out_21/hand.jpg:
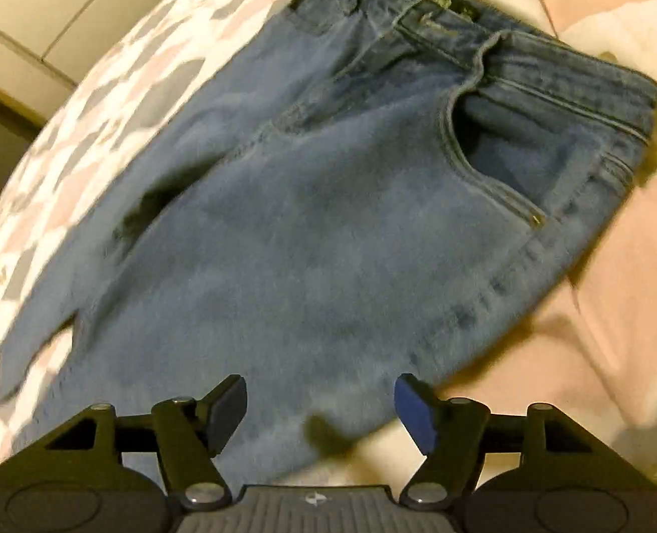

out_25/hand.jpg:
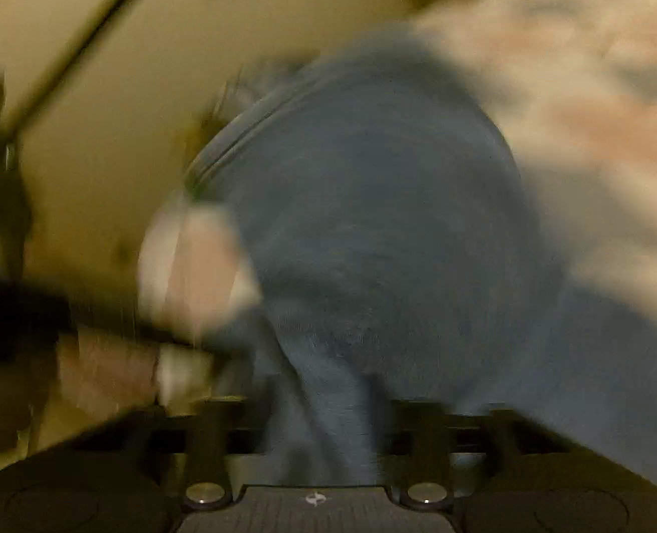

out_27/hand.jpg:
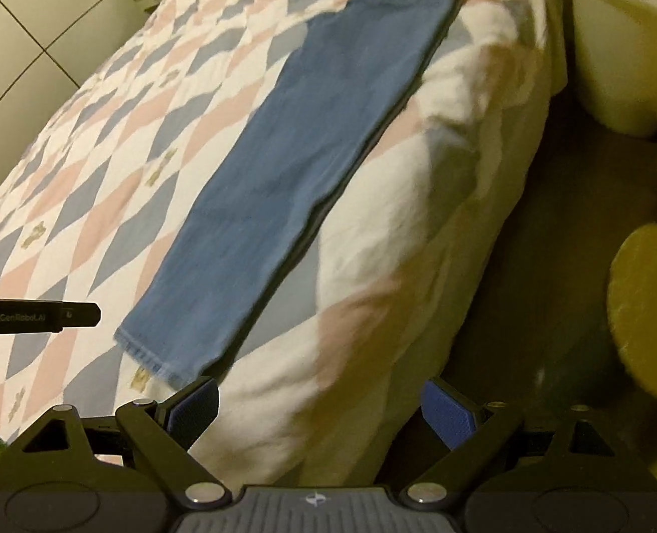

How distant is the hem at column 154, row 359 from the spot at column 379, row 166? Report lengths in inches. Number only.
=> 12.3
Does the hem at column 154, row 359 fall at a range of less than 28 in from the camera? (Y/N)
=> Y
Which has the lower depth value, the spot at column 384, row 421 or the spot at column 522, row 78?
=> spot at column 384, row 421
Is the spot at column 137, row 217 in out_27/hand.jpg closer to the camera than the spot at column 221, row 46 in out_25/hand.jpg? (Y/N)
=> Y
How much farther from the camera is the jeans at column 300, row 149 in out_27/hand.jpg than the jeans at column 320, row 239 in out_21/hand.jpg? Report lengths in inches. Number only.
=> 8.8
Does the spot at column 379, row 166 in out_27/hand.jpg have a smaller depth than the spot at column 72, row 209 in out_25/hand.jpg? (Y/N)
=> Y
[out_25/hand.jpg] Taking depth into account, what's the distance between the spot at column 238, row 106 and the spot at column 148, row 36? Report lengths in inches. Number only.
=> 46.0
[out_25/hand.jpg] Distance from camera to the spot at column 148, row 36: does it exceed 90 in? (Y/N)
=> N
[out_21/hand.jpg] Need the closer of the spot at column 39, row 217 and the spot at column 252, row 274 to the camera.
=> spot at column 252, row 274
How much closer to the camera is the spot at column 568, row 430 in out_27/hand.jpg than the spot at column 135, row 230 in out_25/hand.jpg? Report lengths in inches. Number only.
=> 57.4
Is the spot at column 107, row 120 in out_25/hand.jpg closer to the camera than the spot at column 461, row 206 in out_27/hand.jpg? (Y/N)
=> N
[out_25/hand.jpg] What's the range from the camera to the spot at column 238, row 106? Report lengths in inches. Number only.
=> 20.8
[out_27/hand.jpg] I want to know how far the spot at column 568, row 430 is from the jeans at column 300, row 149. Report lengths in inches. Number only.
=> 16.8
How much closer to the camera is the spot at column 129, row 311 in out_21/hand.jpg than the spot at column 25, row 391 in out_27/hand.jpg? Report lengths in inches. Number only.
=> 6.2
